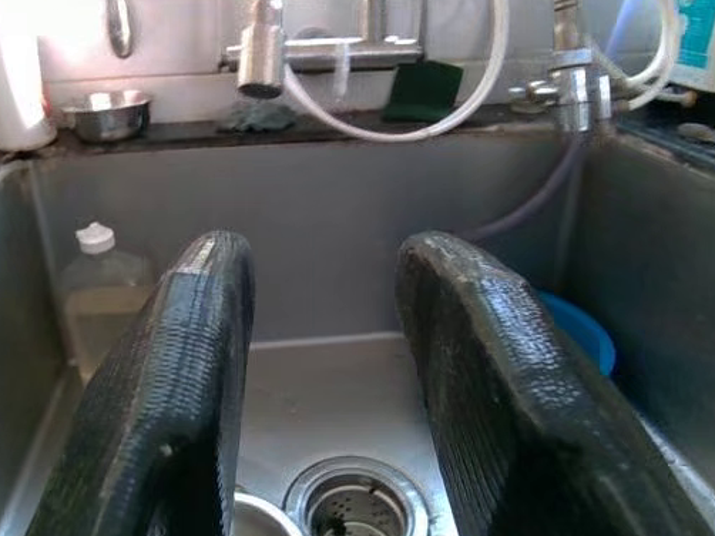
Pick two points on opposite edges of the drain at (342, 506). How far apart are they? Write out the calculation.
Actual size ~ 10.6 cm
Edge pixels: (285, 506), (425, 506)
Apparent size = 425 - 285 = 140 px
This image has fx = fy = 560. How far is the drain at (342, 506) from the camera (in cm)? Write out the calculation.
Depth = focal length * actual size / apparent size = 560 * 10.6 / 140 = 42.4 cm
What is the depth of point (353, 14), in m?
0.534
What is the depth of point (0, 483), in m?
0.398
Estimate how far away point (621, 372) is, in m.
0.492
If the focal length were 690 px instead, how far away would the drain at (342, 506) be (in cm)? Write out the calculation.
Depth = focal length * actual size / apparent size = 690 * 10.6 / 140 = 52.2 cm
